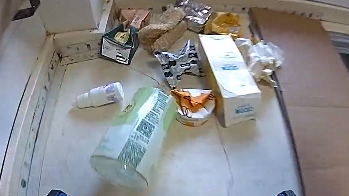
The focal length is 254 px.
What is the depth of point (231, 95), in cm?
29.0
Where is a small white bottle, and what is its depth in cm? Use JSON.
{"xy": [102, 95], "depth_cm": 31.6}
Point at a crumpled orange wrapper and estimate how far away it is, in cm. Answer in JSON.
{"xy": [194, 102], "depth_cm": 30.8}
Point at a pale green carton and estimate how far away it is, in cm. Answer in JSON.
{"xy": [135, 138], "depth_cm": 23.7}
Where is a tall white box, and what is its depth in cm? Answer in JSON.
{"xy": [229, 79], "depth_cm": 30.3}
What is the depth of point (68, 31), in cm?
36.5
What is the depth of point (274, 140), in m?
0.303
